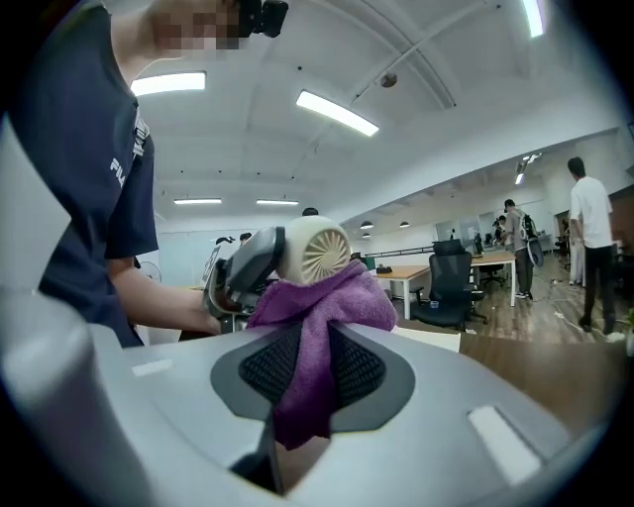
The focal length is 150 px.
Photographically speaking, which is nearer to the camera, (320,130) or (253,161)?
(320,130)

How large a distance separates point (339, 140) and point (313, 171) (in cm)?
140.5

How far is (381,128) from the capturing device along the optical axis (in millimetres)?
2542

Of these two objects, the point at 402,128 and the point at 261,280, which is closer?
the point at 261,280

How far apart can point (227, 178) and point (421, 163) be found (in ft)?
16.012

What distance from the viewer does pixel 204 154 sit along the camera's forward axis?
8.986 ft

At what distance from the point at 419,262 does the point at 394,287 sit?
2.643 ft

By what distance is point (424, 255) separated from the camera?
7.807 feet

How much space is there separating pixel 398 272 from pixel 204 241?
563.7 centimetres

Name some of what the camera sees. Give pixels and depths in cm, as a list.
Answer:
- cloth [318, 326]: 9.7 cm
- fan [311, 252]: 11.4 cm

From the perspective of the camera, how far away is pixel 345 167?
13.785 ft

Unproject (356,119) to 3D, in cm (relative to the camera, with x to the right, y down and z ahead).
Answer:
(51.1, -166.8, 156.3)

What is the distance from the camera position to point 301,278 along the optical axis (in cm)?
11.3

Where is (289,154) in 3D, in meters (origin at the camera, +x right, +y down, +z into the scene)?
(-0.690, -2.377, 3.458)

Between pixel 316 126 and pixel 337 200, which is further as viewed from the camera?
pixel 337 200

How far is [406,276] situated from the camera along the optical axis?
185.1 cm

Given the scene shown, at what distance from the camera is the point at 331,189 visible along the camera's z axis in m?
4.947

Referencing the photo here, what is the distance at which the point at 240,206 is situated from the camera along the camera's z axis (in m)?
5.141
